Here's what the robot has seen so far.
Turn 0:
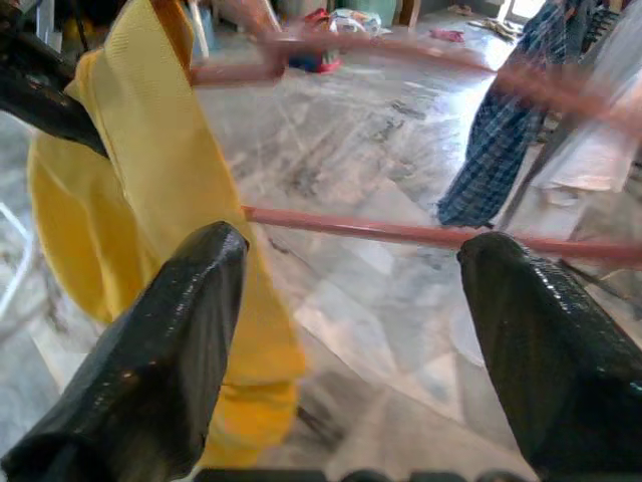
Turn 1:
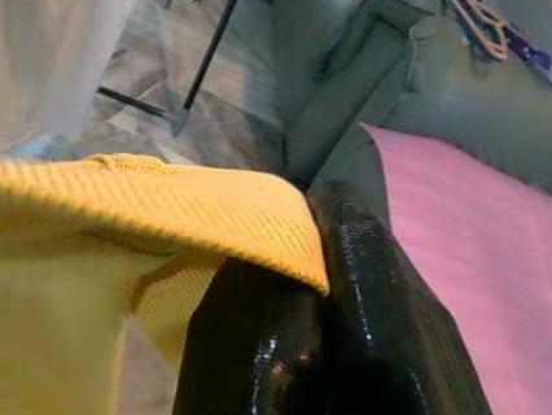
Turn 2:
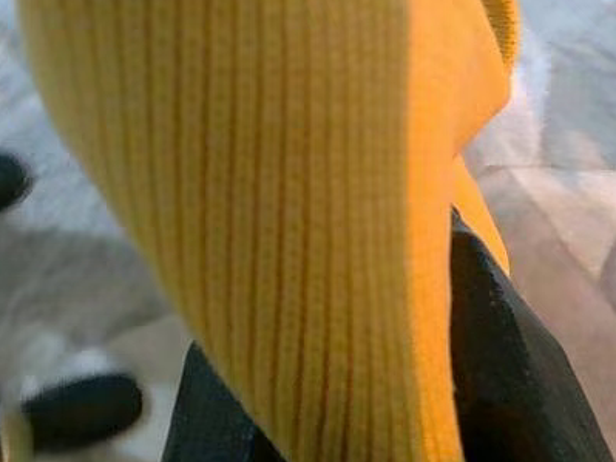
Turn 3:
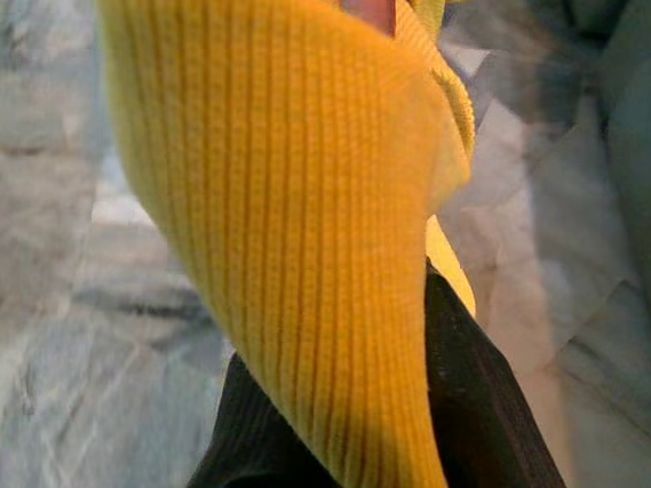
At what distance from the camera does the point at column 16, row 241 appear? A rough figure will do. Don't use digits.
Thirty-two inches.
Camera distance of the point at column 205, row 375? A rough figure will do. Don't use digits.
Twenty-eight inches.
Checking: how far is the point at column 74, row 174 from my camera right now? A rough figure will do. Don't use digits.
Thirty-four inches.
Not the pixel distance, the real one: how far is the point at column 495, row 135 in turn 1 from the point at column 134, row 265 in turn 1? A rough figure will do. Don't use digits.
Thirty-five inches.
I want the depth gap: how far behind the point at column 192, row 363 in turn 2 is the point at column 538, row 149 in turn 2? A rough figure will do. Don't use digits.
Twenty-eight inches.
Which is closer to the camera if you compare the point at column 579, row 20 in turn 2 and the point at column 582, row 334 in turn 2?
The point at column 582, row 334 in turn 2.
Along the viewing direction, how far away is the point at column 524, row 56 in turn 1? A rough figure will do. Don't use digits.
Thirty-seven inches.
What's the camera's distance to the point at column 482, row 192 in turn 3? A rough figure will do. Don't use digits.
Thirty-five inches.
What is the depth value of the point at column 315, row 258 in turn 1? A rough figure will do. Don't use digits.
Three inches.
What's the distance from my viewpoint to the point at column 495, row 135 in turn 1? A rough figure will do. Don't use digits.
Thirty-five inches.
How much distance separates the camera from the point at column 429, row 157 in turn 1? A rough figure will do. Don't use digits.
Thirty-two inches.
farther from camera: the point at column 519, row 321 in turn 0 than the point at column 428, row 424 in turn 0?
No.
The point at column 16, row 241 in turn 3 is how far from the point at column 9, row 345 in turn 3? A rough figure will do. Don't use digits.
Eight inches.
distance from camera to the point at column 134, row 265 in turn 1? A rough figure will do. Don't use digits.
Four inches.
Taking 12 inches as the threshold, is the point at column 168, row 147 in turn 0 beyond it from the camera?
No.
